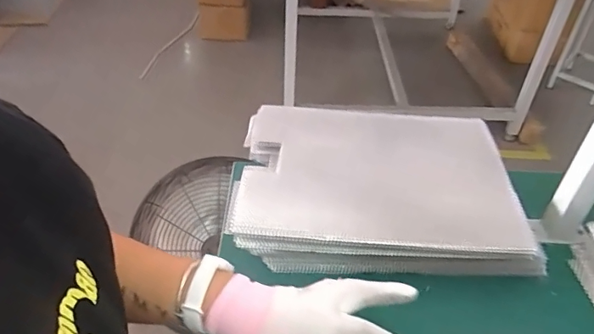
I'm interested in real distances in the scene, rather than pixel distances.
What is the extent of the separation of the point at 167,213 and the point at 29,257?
3.037 ft

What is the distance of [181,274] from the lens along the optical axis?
439 millimetres

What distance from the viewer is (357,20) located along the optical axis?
2546mm

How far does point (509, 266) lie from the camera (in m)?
0.572

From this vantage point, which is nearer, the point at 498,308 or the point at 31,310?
the point at 31,310

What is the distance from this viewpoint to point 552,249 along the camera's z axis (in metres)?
0.605

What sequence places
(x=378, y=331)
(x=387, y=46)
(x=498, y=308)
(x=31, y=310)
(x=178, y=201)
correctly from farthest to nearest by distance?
(x=387, y=46)
(x=178, y=201)
(x=498, y=308)
(x=378, y=331)
(x=31, y=310)

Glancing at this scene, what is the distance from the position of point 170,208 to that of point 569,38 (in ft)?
5.754

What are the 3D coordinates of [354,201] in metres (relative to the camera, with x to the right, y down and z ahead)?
(0.070, 0.042, 0.585)

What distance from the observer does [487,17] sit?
2.631 meters

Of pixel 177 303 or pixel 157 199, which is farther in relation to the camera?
pixel 157 199

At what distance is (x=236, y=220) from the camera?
55.2 centimetres

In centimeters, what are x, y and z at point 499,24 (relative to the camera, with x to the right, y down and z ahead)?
(106.6, -75.3, 252.7)

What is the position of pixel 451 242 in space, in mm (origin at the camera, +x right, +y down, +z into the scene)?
(170, 83, 527)

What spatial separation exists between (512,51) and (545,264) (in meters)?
2.134

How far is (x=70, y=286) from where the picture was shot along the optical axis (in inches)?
11.62

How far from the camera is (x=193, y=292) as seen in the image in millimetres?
425

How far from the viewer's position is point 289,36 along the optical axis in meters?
1.761

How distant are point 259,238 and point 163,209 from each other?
2.272 ft

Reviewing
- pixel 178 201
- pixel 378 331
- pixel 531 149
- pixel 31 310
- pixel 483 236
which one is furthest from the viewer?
pixel 531 149

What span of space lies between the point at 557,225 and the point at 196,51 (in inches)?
88.06

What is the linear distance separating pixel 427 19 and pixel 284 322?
8.061 ft

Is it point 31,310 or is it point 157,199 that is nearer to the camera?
point 31,310
